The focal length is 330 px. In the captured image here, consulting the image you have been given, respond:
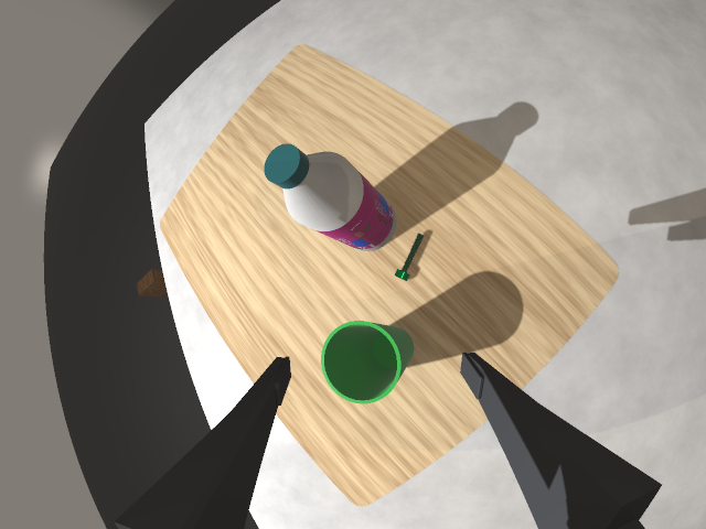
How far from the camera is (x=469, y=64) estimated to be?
35.5 centimetres

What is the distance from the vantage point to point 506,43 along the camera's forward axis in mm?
337

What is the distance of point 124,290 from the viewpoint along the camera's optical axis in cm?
209.5

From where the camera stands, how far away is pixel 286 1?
51.0 centimetres

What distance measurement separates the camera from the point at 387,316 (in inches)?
14.12

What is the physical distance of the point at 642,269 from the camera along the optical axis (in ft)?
0.836

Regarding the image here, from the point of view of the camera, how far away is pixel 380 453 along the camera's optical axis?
34.0 centimetres

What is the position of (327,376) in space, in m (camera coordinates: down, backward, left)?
(0.095, -0.268, 0.022)

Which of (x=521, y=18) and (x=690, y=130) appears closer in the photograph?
(x=690, y=130)

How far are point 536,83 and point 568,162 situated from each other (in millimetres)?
114

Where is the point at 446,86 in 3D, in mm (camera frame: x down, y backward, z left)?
(-227, -364, -119)

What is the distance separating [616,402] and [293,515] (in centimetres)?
44.0

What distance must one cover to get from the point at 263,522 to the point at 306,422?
0.717 ft

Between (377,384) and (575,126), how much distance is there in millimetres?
361

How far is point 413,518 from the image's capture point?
1.022ft

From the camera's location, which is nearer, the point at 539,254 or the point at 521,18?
the point at 539,254

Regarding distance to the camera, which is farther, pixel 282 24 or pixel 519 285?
pixel 282 24
